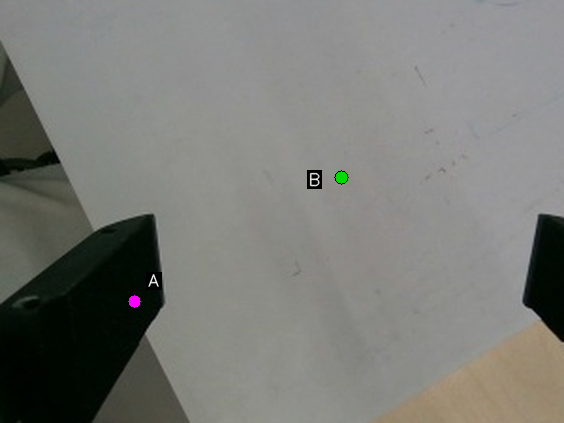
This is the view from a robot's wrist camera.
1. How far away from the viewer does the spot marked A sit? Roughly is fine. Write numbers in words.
Eighty-six millimetres
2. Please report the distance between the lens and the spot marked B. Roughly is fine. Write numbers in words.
Two hundred sixty-six millimetres
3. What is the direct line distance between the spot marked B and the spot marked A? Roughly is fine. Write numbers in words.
One hundred ninety-seven millimetres
